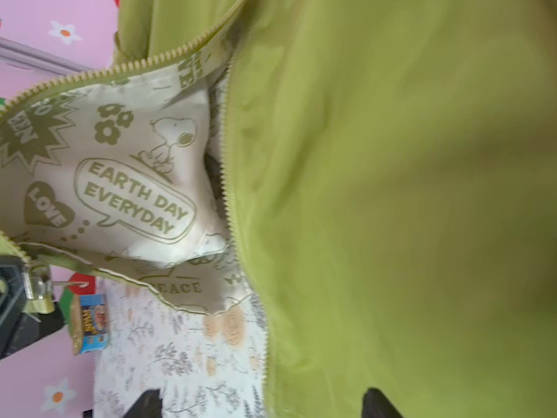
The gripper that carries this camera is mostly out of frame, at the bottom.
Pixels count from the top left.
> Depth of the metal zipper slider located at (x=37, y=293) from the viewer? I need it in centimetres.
17.4 centimeters
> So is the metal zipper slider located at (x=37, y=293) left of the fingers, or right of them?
left
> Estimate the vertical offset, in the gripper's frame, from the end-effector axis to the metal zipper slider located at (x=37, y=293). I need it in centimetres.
2.2 centimeters down
